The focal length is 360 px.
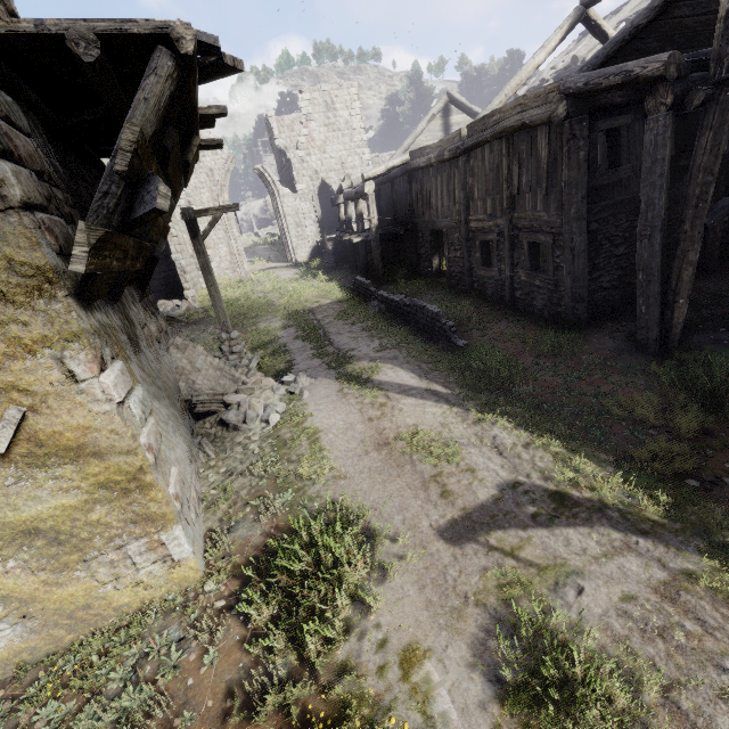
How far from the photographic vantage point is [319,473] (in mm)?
6348

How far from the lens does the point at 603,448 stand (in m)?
5.79

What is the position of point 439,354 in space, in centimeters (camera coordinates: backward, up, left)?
(-994, 26, -203)

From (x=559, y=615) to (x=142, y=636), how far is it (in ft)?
15.5

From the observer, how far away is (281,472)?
6582 mm

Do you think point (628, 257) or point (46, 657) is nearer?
point (46, 657)

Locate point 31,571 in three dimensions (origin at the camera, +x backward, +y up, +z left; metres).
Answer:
(-4.07, -2.31, 3.72)

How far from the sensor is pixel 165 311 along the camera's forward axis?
63.1 ft

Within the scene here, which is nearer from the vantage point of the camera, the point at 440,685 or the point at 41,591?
the point at 440,685

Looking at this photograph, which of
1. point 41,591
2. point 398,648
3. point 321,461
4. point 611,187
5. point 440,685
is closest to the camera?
point 440,685

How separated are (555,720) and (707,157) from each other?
9.04m

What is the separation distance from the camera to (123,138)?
3363 millimetres

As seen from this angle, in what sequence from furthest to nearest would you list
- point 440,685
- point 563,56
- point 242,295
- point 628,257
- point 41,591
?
point 563,56 > point 242,295 > point 628,257 > point 41,591 > point 440,685

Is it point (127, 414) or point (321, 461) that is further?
point (321, 461)

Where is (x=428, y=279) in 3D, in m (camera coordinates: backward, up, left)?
(-17.20, 4.01, -3.04)

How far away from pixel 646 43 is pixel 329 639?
13.8 meters

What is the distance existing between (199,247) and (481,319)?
345 inches

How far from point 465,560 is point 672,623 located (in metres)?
1.94

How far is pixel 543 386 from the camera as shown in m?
7.76

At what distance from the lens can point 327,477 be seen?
245 inches

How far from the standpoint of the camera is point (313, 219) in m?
27.3

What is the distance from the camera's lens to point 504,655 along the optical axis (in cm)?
345

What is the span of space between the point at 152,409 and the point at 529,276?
10.6 metres
